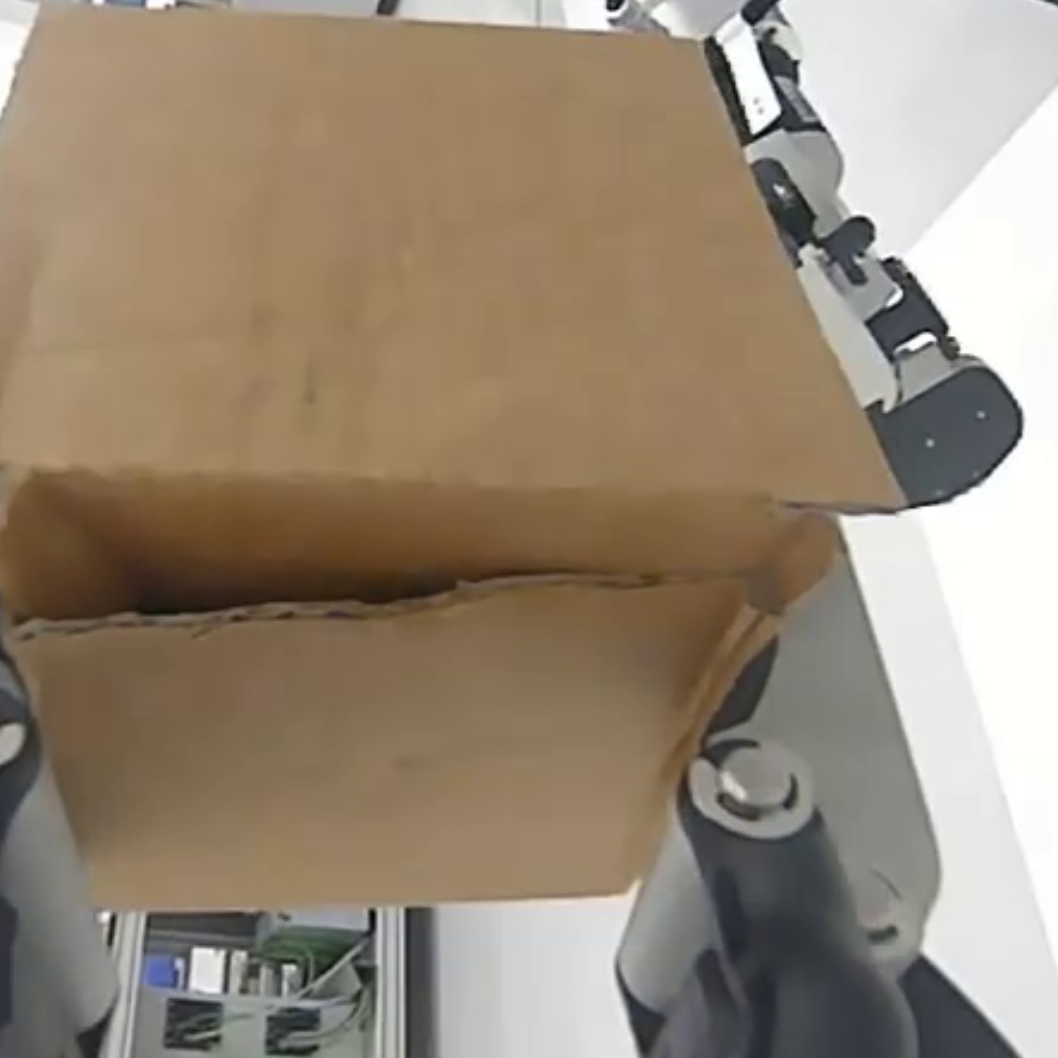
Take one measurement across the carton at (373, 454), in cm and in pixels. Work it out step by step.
True span ≈ 10.4 cm
Endpoints: (373, 20), (373, 901)
Span in the image = 901 − 20 = 881 px
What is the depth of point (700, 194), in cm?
11.7
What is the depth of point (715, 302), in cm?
10.4
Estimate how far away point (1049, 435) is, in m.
0.650
